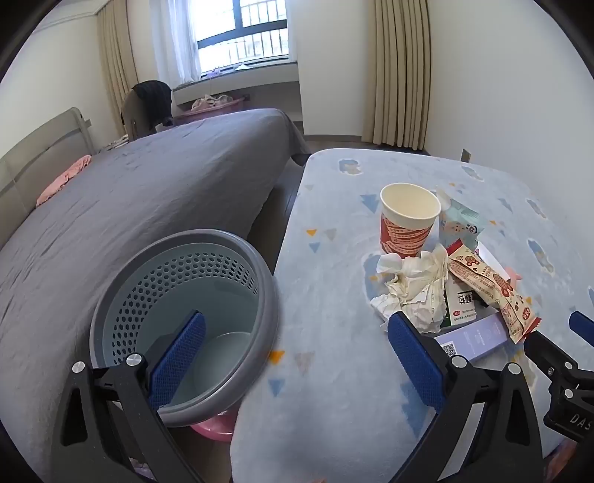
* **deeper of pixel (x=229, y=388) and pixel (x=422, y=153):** pixel (x=422, y=153)
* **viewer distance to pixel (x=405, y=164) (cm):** 47
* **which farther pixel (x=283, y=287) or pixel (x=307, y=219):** pixel (x=307, y=219)
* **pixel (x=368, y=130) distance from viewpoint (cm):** 162
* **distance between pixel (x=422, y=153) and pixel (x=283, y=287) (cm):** 186
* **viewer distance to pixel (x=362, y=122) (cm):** 166
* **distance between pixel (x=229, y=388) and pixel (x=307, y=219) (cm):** 25
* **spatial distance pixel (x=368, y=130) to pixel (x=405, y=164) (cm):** 142
